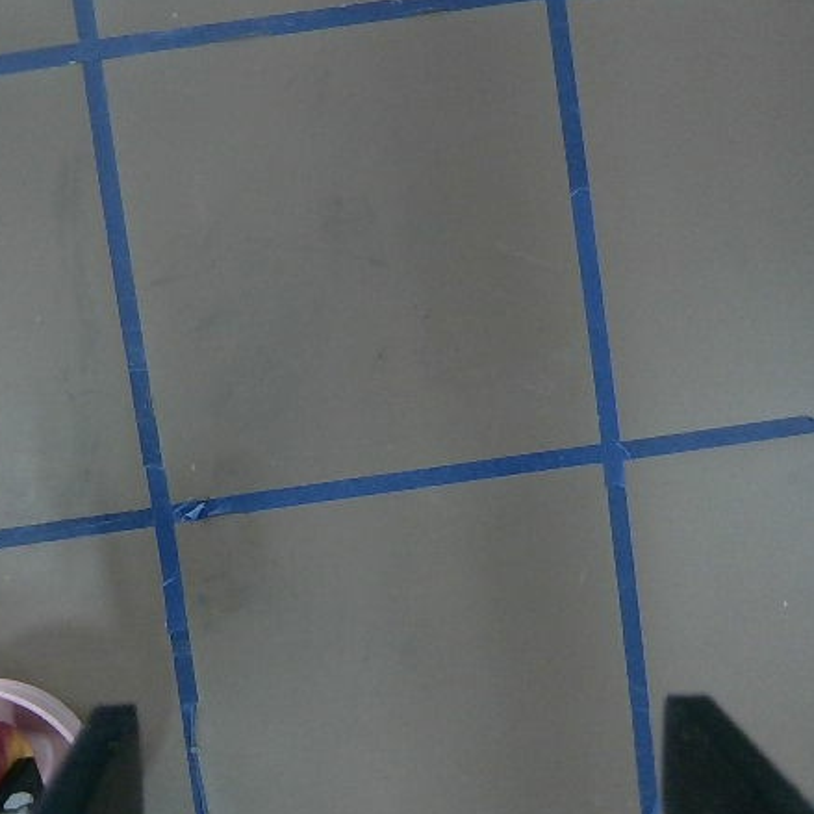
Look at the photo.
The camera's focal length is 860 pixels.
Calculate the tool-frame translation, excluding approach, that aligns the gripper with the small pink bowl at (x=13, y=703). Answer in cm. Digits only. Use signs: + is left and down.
16.6, 10.7
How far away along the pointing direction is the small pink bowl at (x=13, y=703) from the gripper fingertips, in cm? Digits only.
23.8
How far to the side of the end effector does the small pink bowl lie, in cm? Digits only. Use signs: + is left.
16.6
